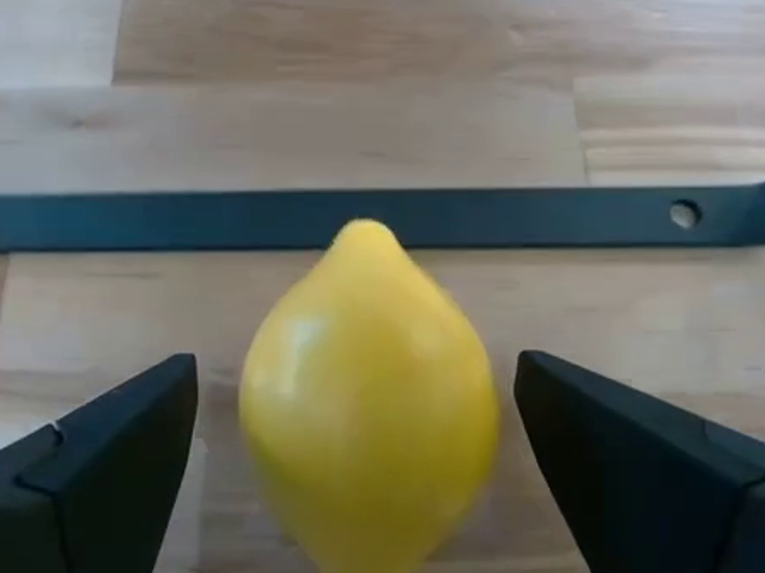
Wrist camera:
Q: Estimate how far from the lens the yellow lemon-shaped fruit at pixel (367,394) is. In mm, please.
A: 79 mm
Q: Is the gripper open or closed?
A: It is open
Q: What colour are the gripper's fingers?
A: Black
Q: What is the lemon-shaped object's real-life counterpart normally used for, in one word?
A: Flavouring
